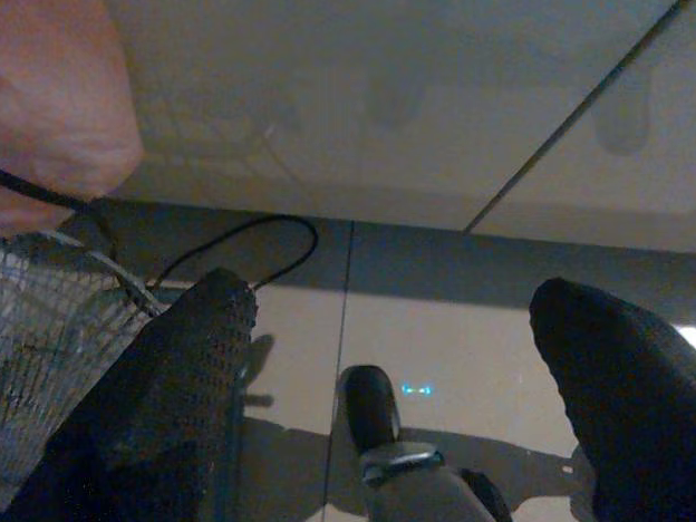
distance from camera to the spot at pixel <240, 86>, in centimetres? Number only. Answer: 31.0
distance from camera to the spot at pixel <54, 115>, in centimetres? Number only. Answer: 16.8
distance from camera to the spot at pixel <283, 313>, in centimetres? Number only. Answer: 65.3
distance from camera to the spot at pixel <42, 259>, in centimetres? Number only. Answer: 61.7
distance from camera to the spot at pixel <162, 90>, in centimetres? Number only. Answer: 32.4
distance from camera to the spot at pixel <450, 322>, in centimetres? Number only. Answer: 64.2
